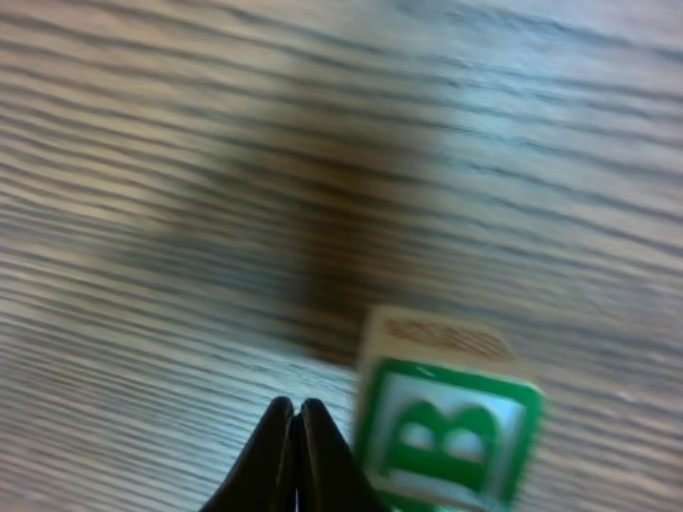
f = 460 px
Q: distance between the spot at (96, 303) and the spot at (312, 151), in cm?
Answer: Approx. 6.9 centimeters.
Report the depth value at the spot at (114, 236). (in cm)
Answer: Approx. 11.1 centimeters.
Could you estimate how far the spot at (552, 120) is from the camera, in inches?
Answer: Approx. 3.9 inches.
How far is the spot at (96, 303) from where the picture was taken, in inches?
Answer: Approx. 4.5 inches.
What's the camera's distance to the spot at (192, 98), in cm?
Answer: Approx. 10.3 centimeters.
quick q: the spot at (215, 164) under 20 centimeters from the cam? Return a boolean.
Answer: True
